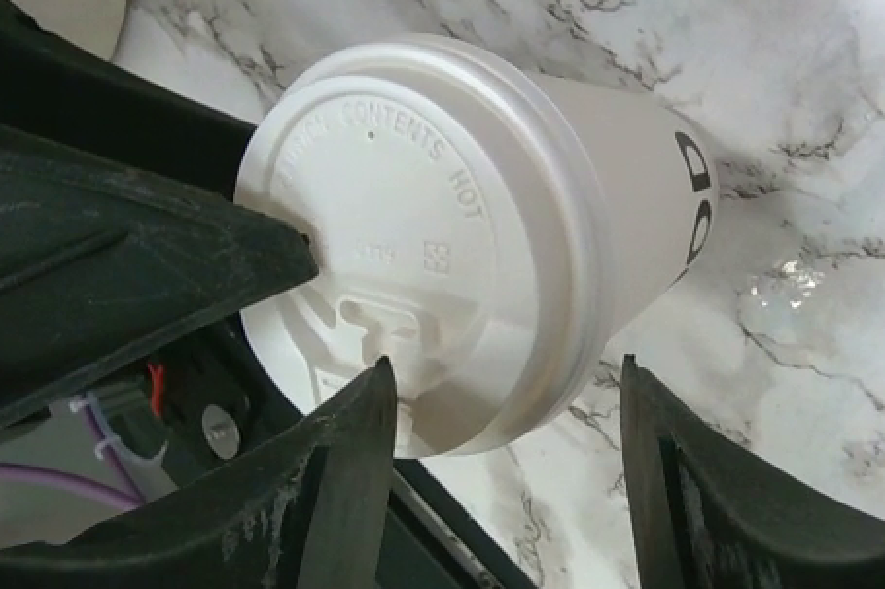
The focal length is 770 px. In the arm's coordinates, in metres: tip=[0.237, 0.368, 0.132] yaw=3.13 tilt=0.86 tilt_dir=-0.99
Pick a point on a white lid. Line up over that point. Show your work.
White lid: pixel (436, 181)
Where the gripper would land: (506, 385)
Gap right in the picture: about -0.010 m
Gap up in the picture: about 0.040 m
Picture right, in the arm's axes = (cos(yaw), sin(yaw)) = (cos(3.13), sin(3.13)) = (-1.000, 0.012)
Picture up, in the arm's axes = (-sin(yaw), cos(yaw)) = (-0.012, -1.000)
Move = gap right * picture right + gap up * picture up = -0.010 * (-1.000, 0.012) + 0.040 * (-0.012, -1.000) = (0.010, -0.040) m
Target = tip + move = (0.237, 0.368) + (0.010, -0.040) = (0.247, 0.328) m
Length of the move = sqrt(0.010^2 + (-0.040)^2) = 0.041 m
Lined up to begin with (within 0.02 m)? 0.041 >= 0.02, so no
